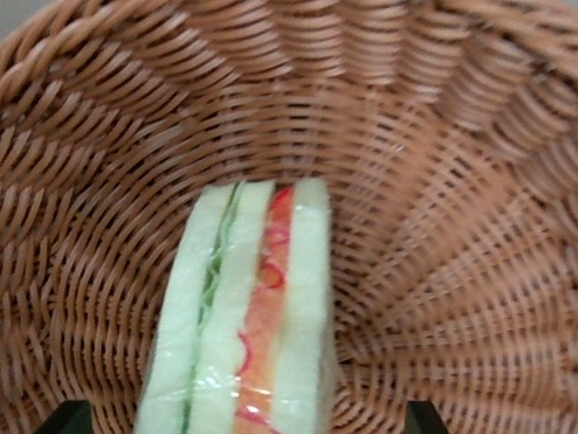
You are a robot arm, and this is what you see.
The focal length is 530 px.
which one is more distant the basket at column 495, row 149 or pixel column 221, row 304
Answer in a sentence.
Checking the basket at column 495, row 149 against pixel column 221, row 304, the farther from the camera turns out to be the basket at column 495, row 149.
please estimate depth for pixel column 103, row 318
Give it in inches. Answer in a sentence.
The camera sees pixel column 103, row 318 at a depth of 8.6 inches.
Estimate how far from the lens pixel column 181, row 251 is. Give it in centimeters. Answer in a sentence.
Along the camera's viewing axis, pixel column 181, row 251 is 17.3 centimeters out.
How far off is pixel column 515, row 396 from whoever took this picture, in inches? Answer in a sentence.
Pixel column 515, row 396 has a depth from the camera of 8.2 inches.
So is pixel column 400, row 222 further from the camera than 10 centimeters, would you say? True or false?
true
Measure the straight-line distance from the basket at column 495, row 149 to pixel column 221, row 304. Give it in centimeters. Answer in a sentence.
Going straight from the basket at column 495, row 149 to pixel column 221, row 304 covers 11.2 centimeters.
